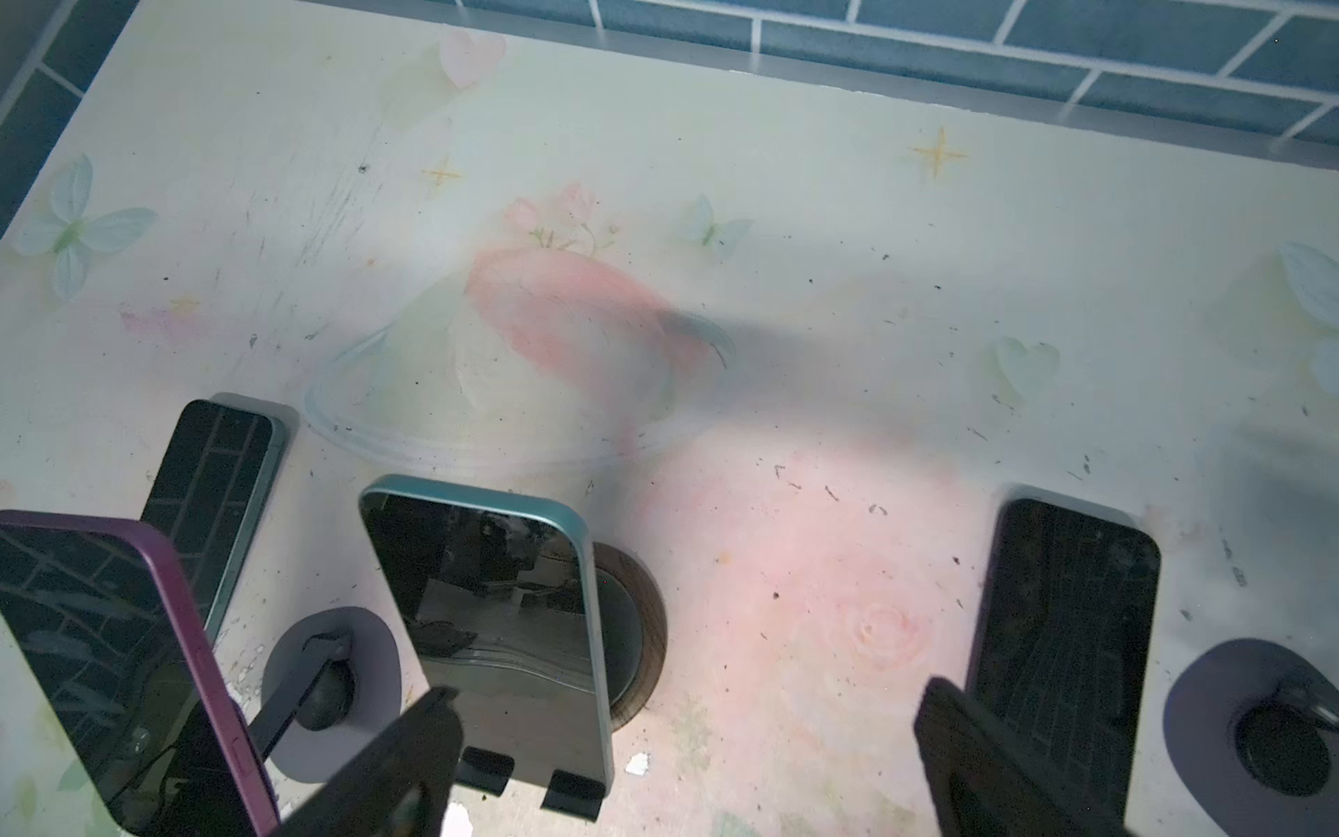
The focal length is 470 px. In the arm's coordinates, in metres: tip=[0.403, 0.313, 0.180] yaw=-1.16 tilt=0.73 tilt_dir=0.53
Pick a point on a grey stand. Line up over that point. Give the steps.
Grey stand: pixel (319, 672)
Spot straight below the gripper: (710, 621)
Gap right in the image ≈ -0.204 m
Gap up in the image ≈ -0.022 m
Image right, in the arm's axes = (cos(yaw), sin(yaw)) = (cos(-1.16), sin(-1.16)) = (0.399, -0.917)
Image up, in the arm's axes = (-sin(yaw), cos(yaw)) = (0.917, 0.399)
Move = gap right · image right + gap up · image up = -0.204 · (0.399, -0.917) + (-0.022) · (0.917, 0.399) = (-0.102, 0.178) m
Target = tip + move = (0.403, 0.313) + (-0.102, 0.178) = (0.301, 0.491) m
Distance to move = √((-0.102)² + 0.178²) = 0.205 m
Lined up already (within 0.02 m)? 0.205 ≥ 0.02, so no
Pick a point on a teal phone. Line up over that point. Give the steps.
Teal phone: pixel (499, 602)
Spot straight below the gripper: (710, 621)
Gap right in the image ≈ -0.062 m
Gap up in the image ≈ 0.016 m
Image right, in the arm's axes = (cos(yaw), sin(yaw)) = (cos(-1.16), sin(-1.16)) = (0.399, -0.917)
Image up, in the arm's axes = (-sin(yaw), cos(yaw)) = (0.917, 0.399)
Move = gap right · image right + gap up · image up = -0.062 · (0.399, -0.917) + 0.016 · (0.917, 0.399) = (-0.010, 0.063) m
Target = tip + move = (0.403, 0.313) + (-0.010, 0.063) = (0.393, 0.376) m
Distance to move = √((-0.010)² + 0.063²) = 0.064 m
Lined up already (within 0.02 m)? 0.064 ≥ 0.02, so no
